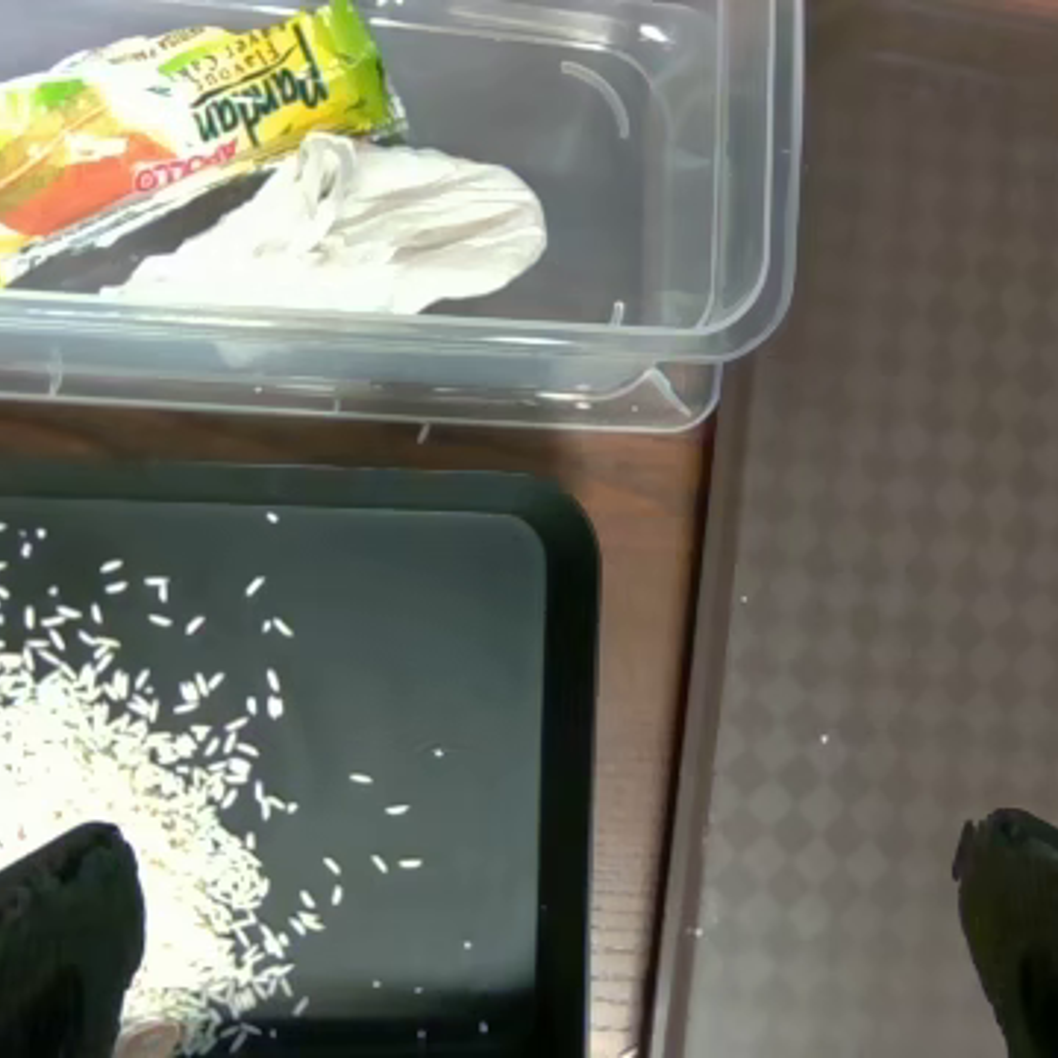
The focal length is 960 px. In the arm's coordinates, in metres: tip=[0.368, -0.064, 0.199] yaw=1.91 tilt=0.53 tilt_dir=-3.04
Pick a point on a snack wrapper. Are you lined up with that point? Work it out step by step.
Snack wrapper: pixel (69, 151)
Going straight down, the gripper lands at: (446, 677)
Gap right in the image ≈ -0.112 m
Gap up in the image ≈ 0.151 m
Image right, in the arm's axes = (cos(yaw), sin(yaw)) = (cos(1.91), sin(1.91)) = (-0.333, 0.943)
Image up, in the arm's axes = (-sin(yaw), cos(yaw)) = (-0.943, -0.333)
Move = gap right × image right + gap up × image up = -0.112 × (-0.333, 0.943) + 0.151 × (-0.943, -0.333) = (-0.105, -0.156) m
Target = tip + move = (0.368, -0.064) + (-0.105, -0.156) = (0.263, -0.220) m
Distance to move = √((-0.105)² + (-0.156)²) = 0.188 m
Lined up (within 0.02 m)? 0.188 ≥ 0.02, so no
